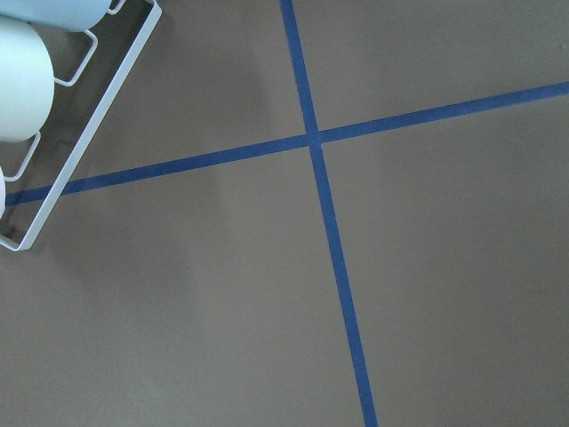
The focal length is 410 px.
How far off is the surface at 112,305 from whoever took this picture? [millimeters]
Roughly 339 mm.
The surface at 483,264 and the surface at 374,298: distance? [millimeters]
Roughly 91 mm.
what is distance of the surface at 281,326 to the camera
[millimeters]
Roughly 335 mm.
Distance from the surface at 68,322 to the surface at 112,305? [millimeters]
Roughly 40 mm.
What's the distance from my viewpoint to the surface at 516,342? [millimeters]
Roughly 330 mm.
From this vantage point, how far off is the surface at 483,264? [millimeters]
Roughly 331 mm.
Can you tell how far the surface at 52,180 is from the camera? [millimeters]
Roughly 341 mm.
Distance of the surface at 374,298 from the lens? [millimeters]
Roughly 333 mm.
